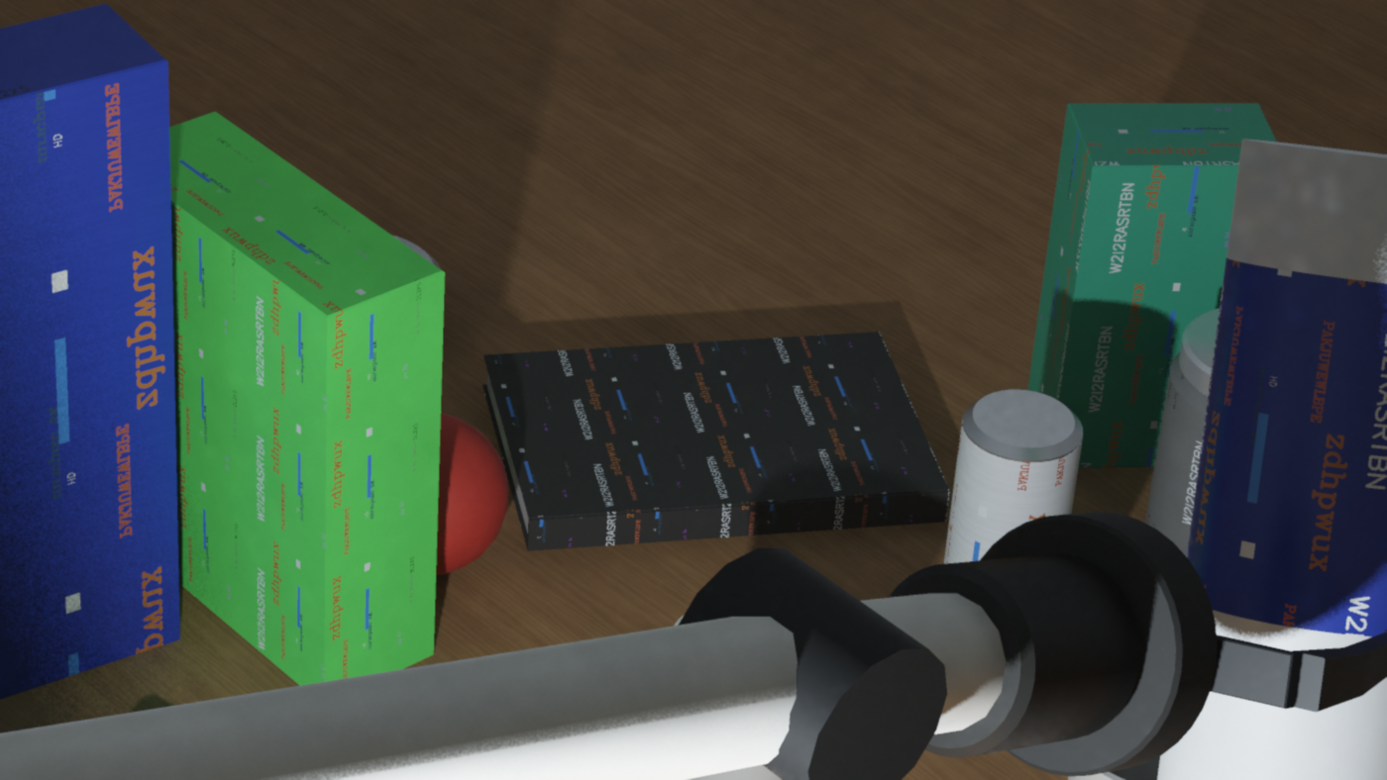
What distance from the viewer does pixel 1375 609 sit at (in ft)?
3.841

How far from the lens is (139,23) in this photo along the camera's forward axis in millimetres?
2098

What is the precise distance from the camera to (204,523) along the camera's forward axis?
63.67 inches

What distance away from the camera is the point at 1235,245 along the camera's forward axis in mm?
1193

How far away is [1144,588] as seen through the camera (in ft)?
3.498

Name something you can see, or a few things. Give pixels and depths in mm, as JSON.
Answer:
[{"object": "book", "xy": [710, 440], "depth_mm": 1747}]

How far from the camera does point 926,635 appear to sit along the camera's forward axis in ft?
3.251

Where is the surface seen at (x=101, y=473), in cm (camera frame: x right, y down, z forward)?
(-25.4, 3.6, 154.6)

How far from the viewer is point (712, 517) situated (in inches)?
67.15

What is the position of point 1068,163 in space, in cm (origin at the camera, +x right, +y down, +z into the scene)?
(18.0, -10.9, 173.0)

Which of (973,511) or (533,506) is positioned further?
(533,506)

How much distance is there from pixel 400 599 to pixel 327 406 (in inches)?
4.99

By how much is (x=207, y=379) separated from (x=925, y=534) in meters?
0.367

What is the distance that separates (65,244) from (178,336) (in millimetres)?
113

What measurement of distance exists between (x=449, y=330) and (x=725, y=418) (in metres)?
0.170

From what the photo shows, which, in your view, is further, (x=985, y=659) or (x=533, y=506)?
(x=533, y=506)

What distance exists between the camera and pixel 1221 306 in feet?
3.954

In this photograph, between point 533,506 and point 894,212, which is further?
point 894,212
